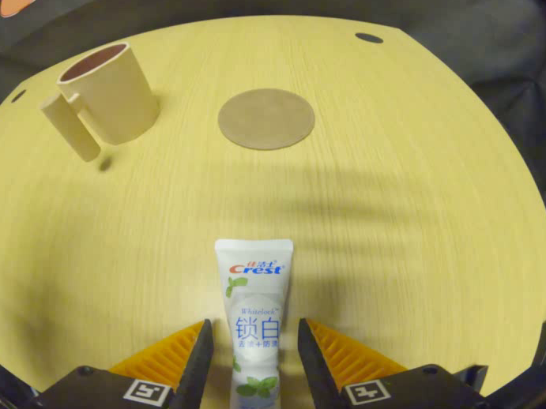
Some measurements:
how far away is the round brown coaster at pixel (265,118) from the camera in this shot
0.207 m.
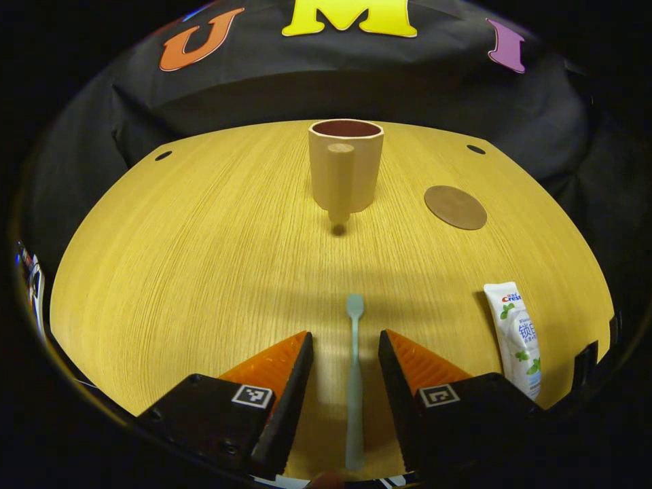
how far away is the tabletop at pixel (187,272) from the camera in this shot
0.187 m.
